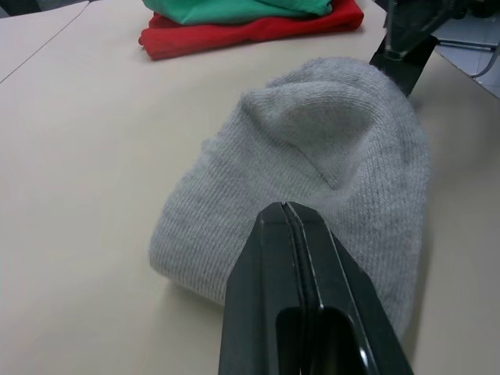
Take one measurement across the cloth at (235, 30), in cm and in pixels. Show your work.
True span ≈ 22.1 cm
Edges: (139, 38), (361, 21)
Apparent span = √((361 − 139)² + (38 − 21)²) = 223 px
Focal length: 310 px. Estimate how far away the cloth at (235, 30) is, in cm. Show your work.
Depth = focal length × true span ÷ apparent span = 310 × 22.1 ÷ 223 = 30.7 cm
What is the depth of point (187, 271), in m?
0.10
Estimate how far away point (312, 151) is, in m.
0.12
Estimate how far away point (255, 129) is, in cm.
12.6
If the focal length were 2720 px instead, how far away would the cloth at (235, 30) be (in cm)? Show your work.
Depth = focal length × true span ÷ apparent span = 2720 × 22.1 ÷ 223 = 269.6 cm
